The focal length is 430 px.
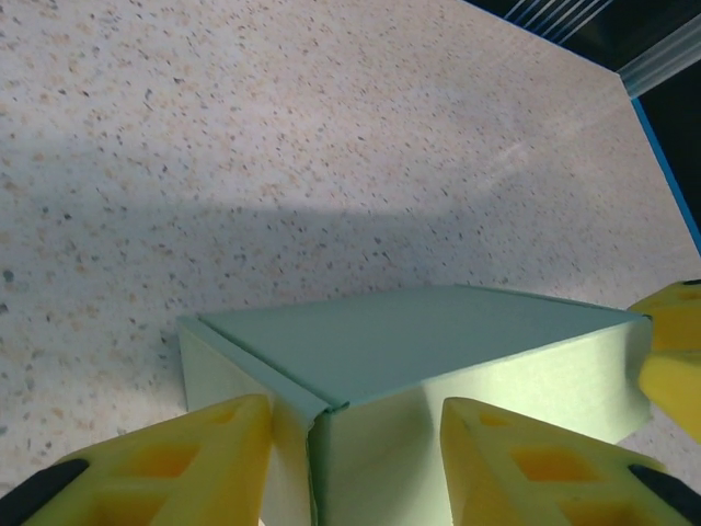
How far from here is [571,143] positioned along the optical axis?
0.436 meters

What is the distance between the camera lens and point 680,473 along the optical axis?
0.337 metres

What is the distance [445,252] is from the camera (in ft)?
0.906

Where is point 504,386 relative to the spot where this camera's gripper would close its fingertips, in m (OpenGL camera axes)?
(0.040, 0.001, -0.021)

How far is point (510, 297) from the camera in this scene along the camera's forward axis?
0.209 meters

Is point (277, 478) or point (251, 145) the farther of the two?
point (251, 145)

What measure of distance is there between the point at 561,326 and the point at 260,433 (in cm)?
11.3

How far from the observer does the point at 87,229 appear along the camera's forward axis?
0.169 meters

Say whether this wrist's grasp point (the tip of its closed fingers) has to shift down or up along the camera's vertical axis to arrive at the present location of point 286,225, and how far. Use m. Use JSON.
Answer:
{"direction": "up", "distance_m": 0.053}

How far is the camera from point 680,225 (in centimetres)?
52.6

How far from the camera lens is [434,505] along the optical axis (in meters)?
0.100

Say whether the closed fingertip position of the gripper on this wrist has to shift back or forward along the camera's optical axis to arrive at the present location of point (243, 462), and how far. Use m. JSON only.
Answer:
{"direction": "back", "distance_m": 0.019}

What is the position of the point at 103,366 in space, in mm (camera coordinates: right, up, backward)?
(-91, -38, -156)

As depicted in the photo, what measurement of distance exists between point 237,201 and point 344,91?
119mm

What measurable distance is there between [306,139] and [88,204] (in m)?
0.119

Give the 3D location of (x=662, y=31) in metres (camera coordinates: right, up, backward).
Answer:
(0.418, 0.310, -0.567)

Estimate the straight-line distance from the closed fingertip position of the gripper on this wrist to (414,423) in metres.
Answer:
0.013

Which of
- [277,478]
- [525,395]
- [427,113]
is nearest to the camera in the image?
[277,478]

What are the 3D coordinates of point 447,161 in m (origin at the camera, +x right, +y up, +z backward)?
(0.071, 0.074, -0.311)

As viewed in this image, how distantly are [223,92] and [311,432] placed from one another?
19.8 centimetres

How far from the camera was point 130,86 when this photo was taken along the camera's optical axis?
0.199 m

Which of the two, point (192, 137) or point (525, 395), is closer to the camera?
point (525, 395)

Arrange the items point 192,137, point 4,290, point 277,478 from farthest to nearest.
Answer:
point 192,137 > point 4,290 > point 277,478

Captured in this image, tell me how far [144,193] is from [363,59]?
0.189 metres

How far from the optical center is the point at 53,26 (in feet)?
0.621

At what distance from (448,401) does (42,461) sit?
137 millimetres

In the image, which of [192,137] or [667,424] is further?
[667,424]
